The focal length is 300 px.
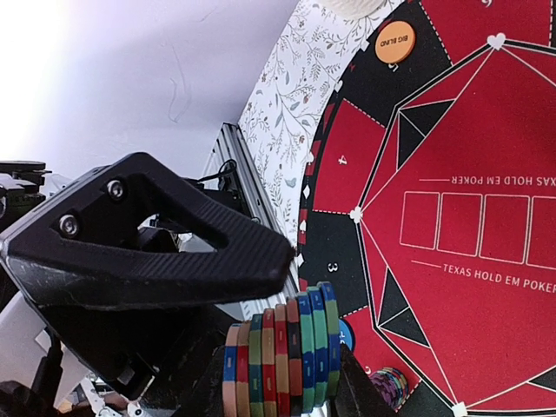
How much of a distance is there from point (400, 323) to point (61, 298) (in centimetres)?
24.4

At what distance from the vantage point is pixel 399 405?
20.6cm

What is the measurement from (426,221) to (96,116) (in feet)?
2.059

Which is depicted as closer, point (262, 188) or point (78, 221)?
point (78, 221)

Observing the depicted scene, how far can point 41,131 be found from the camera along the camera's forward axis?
1.603 feet

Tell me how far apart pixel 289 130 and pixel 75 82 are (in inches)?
17.35

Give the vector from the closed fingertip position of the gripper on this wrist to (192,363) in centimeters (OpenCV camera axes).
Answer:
(-3.9, 1.5, 1.9)

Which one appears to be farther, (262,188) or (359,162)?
(262,188)

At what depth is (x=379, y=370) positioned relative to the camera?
237 mm

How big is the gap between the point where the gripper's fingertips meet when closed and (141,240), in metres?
0.073

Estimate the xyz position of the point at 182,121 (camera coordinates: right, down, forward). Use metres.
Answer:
(-0.213, -0.190, 0.613)

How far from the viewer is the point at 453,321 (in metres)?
0.187

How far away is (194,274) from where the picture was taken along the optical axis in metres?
0.062

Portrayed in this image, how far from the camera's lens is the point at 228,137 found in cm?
60.1

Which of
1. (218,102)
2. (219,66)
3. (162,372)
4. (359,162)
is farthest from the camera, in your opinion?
(218,102)

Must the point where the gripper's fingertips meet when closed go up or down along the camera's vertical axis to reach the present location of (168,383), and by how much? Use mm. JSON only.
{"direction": "down", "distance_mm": 23}

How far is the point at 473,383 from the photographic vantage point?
0.161 metres

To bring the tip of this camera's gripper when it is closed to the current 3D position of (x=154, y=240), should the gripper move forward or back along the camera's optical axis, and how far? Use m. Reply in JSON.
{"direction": "forward", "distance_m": 0.023}

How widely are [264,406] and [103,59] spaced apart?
0.602 meters

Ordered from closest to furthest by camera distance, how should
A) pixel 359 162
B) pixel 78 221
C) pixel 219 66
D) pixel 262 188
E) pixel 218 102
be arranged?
pixel 78 221 → pixel 359 162 → pixel 262 188 → pixel 219 66 → pixel 218 102

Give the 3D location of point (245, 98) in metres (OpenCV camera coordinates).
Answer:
(-0.074, -0.237, 0.616)

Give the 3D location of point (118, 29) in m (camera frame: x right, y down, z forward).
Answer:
(-0.290, -0.319, 0.414)

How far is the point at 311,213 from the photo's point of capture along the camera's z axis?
34.8 cm

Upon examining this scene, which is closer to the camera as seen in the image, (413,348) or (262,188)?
(413,348)

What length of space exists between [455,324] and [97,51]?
65.1 cm

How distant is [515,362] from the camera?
0.452ft

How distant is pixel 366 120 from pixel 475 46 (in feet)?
0.438
